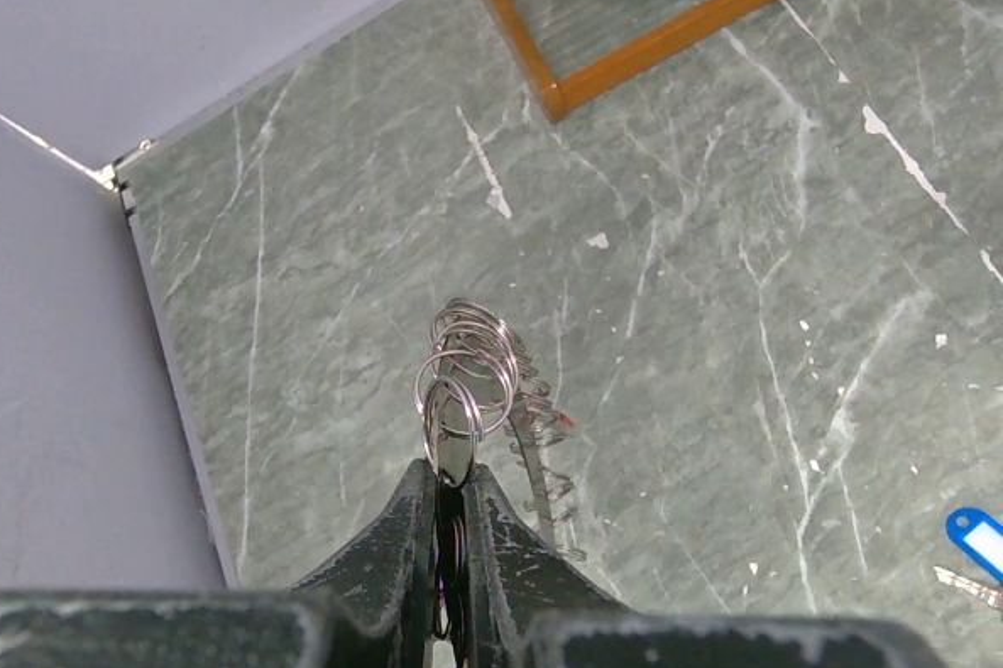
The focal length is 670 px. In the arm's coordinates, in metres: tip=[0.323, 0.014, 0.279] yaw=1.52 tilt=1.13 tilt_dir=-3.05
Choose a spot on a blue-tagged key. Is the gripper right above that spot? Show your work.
Blue-tagged key: pixel (975, 533)
Going straight down, the gripper lands at: (595, 530)
Gap right in the image ~ 0.195 m
Gap up in the image ~ -0.003 m
Image right, in the arm's axes = (cos(yaw), sin(yaw)) = (cos(1.52), sin(1.52)) = (0.051, 0.999)
Image up, in the arm's axes = (-sin(yaw), cos(yaw)) = (-0.999, 0.051)
Move = gap right * image right + gap up * image up = 0.195 * (0.051, 0.999) + (-0.003) * (-0.999, 0.051) = (0.013, 0.195) m
Target = tip + move = (0.323, 0.014) + (0.013, 0.195) = (0.336, 0.209) m
Distance to move = sqrt(0.013**2 + 0.195**2) = 0.195 m
Lined up (within 0.02 m)? 0.195 >= 0.02, so no
